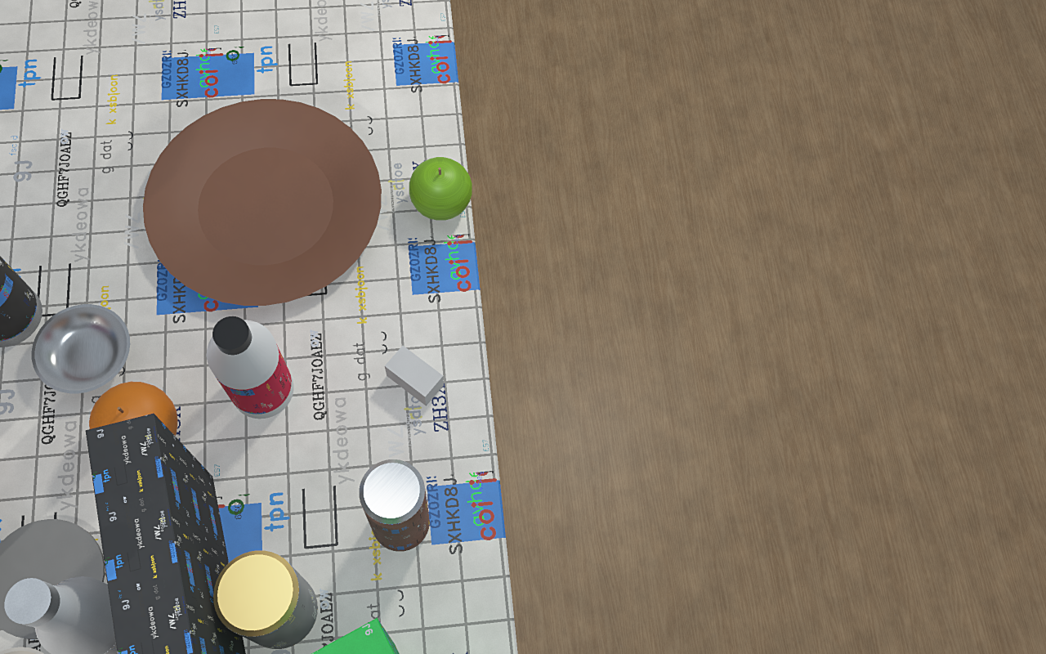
The can at (265, 600) — depth?
roughly 31.6 inches
how far away is the spot at (181, 54) from the camera in this shot
roughly 44.6 inches
Find the distance between the plate at (261, 202) and the camera.
roughly 42.0 inches
Give me the depth of the bowl at (80, 348).
roughly 39.2 inches
Distance of the can at (265, 600) relative to the spot at (198, 447)?
roughly 8.7 inches
The spot at (91, 339) and the spot at (963, 53): distance?
roughly 80.7 inches
Along the viewing direction, how far away is the spot at (837, 283)?
roughly 82.9 inches
Distance from the plate at (261, 202) to the bowl at (80, 348)?
roughly 9.0 inches
